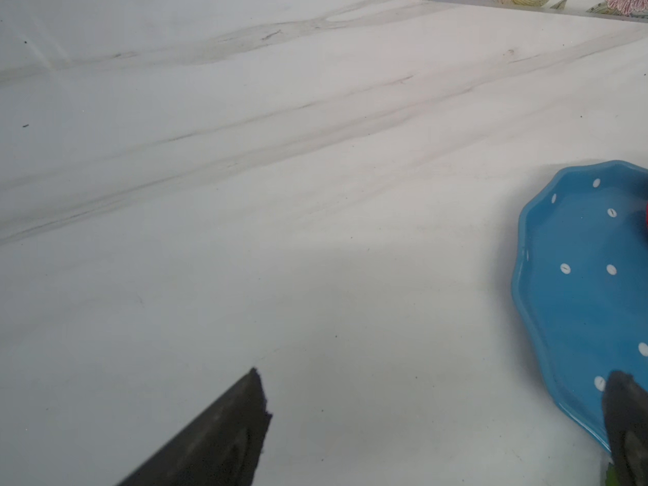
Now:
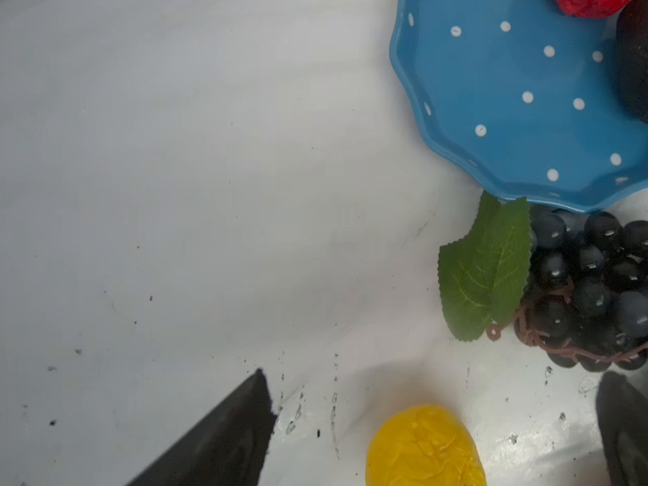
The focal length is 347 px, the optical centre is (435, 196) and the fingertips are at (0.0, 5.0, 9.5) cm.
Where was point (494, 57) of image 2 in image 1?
[604, 300]
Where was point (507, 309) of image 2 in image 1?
out of view
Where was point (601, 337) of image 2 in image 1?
out of view
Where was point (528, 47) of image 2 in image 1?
[636, 293]
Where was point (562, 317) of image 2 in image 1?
out of view
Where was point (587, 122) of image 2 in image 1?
out of view
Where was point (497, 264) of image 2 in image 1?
out of view
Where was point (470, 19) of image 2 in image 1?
[579, 259]
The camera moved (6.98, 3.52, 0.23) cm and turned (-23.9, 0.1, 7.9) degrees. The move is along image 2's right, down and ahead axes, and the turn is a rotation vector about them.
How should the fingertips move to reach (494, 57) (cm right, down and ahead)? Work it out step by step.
Match in image 1: (604, 300)
Lens distortion: small
With the camera's turn undone = (604, 300) rotated by (23.9, -0.1, -7.9) degrees = (602, 129)
Parallax in x = 602 − 494 = 108 px
Pixels from centre = 602 − 435 = 167 px
Depth = (focal length × move right − pixels from centre × move ahead) ÷ parallax = (347 × 6.98 − 167 × 0.23) ÷ 108 = (2422.06 − 38.41) ÷ 108 = 2383.65 ÷ 108 = 22.1 cm
Right of the camera ≈ 3.7 cm
Down from the camera ≈ -8.3 cm
From the fingertips = (right, down, depth) − fingertips = (3.7, -8.3, 22.1) − (0.0, 5.0, 9.5) = (3.7, -13.3, 12.6) cm
Would the fingertips close on that exact spot? no
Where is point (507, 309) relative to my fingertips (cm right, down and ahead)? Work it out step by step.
Match in image 1: out of view, so can't triangulate
Depth by eye ≈ 14.8 cm
Right of the camera ≈ 3.1 cm
Down from the camera ≈ 4.5 cm
From the fingertips = (right, down, depth) − fingertips = (3.1, 4.5, 14.8) − (0.0, 5.0, 9.5) = (3.1, -0.5, 5.3) cm
Would the fingertips close on that exact spot? no
